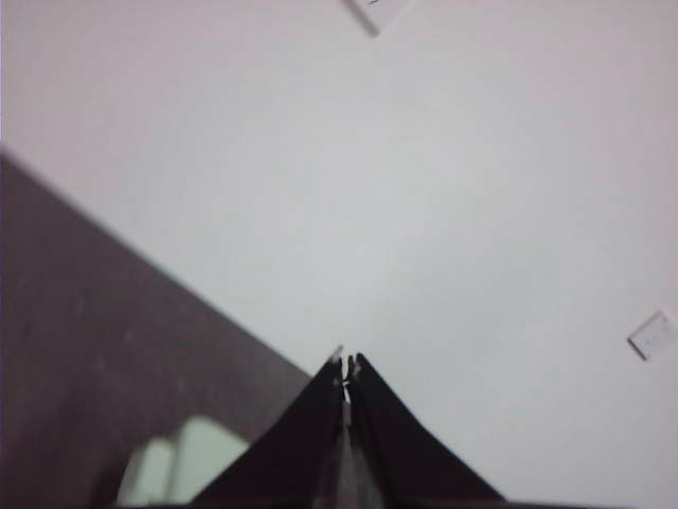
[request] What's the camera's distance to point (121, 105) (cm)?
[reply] 66.0 cm
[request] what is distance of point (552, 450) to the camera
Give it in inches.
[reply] 42.6 in
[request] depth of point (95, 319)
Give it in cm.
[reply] 54.6 cm
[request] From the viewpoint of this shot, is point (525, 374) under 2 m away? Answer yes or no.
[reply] Yes
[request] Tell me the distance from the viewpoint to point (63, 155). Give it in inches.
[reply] 26.2 in
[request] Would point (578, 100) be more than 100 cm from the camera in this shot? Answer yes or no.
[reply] No
